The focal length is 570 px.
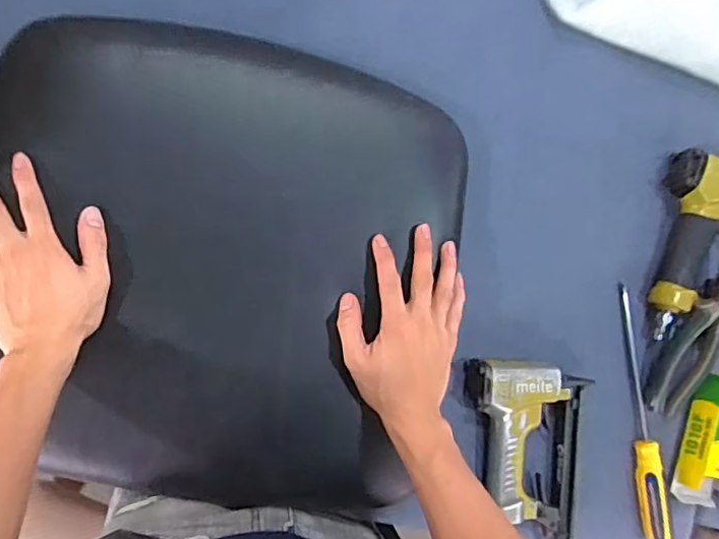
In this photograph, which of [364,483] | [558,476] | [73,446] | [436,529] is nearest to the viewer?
[436,529]

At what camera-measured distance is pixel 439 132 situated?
56.6 centimetres

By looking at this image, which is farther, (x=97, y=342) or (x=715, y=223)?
(x=715, y=223)

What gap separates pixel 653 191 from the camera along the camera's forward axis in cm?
65.7

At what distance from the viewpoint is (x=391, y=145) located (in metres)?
0.55

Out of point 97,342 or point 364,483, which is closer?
point 97,342

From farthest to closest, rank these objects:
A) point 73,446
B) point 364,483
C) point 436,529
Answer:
1. point 364,483
2. point 73,446
3. point 436,529

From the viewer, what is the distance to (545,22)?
2.073ft

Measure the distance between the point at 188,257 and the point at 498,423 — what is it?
35.6 cm

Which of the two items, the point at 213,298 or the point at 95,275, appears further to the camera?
the point at 213,298

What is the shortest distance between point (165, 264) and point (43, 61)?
0.674ft

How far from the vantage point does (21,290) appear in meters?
0.45

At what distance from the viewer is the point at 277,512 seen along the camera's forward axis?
554mm

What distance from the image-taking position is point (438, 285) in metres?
0.53

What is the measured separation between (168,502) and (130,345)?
16.0cm

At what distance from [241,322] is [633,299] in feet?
1.41

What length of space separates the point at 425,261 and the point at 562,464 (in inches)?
11.12

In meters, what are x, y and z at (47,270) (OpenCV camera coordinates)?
(-0.255, 0.001, 0.457)

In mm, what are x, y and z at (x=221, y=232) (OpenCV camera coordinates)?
(-131, -34, 535)

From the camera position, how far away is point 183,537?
19.61 inches

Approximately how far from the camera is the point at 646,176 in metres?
0.66

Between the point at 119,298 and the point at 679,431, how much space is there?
0.61m

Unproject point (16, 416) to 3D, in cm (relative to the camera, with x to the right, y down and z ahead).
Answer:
(-24.2, 10.4, 39.3)
